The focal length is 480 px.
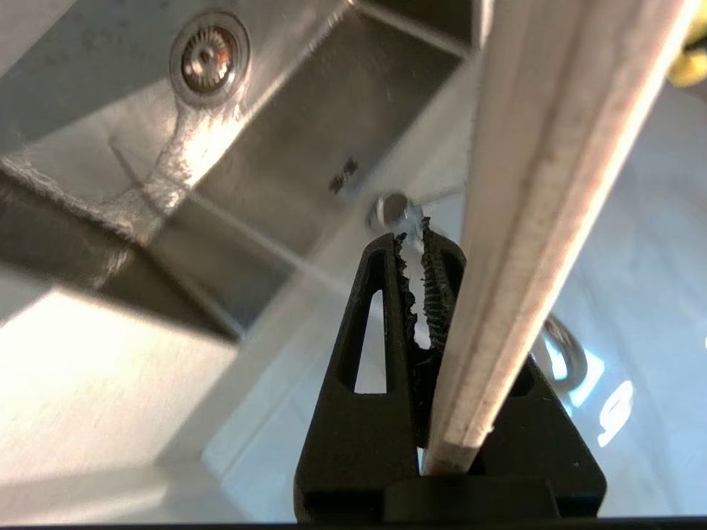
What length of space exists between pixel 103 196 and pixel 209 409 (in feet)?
0.881

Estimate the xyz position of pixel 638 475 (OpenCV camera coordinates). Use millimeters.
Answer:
(329, 244, 532)

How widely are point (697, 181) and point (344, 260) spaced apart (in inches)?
19.62

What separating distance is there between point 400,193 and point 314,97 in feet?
0.585

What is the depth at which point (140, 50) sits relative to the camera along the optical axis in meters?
0.469

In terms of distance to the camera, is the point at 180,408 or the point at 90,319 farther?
the point at 180,408

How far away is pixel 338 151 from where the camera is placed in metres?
0.618

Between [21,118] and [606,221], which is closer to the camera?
[21,118]

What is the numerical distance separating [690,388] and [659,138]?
0.349 metres

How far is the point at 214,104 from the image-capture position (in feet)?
1.909

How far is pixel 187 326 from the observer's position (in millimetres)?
467

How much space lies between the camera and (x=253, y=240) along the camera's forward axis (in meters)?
0.599

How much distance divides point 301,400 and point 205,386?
0.459ft

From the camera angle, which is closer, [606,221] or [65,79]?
[65,79]

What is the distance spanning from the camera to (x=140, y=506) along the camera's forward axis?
48.3 centimetres

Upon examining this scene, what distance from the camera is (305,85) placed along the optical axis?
2.148 feet

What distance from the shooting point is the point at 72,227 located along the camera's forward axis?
50.2 cm

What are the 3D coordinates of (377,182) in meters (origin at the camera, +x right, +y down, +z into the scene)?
(0.031, -0.107, 0.614)

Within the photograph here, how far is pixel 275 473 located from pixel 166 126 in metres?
0.441

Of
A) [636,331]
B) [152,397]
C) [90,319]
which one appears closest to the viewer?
[90,319]

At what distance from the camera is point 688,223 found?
0.615 metres

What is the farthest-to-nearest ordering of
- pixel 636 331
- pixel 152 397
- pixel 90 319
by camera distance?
pixel 636 331 > pixel 152 397 > pixel 90 319

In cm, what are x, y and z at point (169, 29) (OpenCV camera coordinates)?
(-18.5, -23.7, 48.1)
